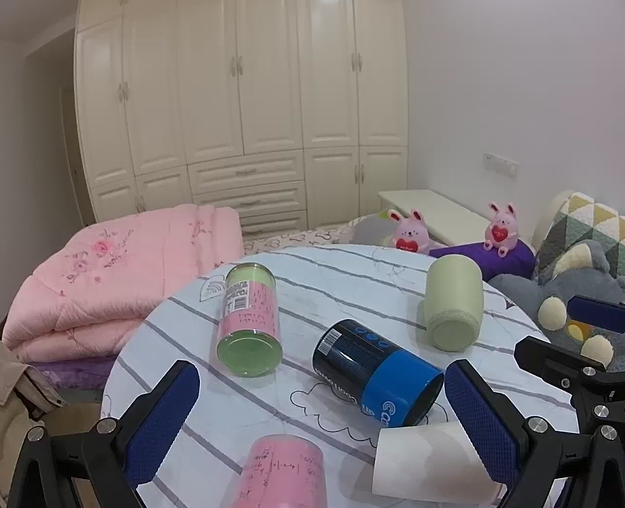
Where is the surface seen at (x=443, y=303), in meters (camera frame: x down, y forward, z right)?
(0.051, 0.292, 0.140)

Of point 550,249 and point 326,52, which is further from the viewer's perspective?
point 326,52

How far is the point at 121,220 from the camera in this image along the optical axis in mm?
1307

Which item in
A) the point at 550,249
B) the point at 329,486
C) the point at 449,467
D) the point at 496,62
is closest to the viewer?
the point at 449,467

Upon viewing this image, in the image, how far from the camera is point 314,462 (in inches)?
6.21

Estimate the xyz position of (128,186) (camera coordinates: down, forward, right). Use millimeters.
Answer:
(-499, 1761, -1300)

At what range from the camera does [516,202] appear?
1.114 metres

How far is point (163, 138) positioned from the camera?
1.693 metres

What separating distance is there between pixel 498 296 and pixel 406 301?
0.493 feet

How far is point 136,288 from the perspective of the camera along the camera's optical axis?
768 mm

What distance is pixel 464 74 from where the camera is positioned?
4.079 ft

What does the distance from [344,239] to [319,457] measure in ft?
4.479

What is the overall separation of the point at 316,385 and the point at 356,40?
84.06 inches

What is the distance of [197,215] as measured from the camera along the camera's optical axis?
1408 millimetres

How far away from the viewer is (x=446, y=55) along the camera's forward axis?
1.324 meters

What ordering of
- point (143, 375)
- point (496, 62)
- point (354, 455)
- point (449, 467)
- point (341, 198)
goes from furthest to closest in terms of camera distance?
1. point (341, 198)
2. point (496, 62)
3. point (143, 375)
4. point (354, 455)
5. point (449, 467)

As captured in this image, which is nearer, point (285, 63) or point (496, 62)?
point (496, 62)

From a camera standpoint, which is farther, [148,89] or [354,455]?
[148,89]

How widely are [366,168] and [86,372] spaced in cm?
205.0

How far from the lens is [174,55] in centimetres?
145.8

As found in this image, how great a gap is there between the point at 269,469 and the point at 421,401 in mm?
134

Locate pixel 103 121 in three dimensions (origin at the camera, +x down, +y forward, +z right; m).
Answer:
(-0.948, 1.514, -1.438)

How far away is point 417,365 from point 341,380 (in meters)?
0.066
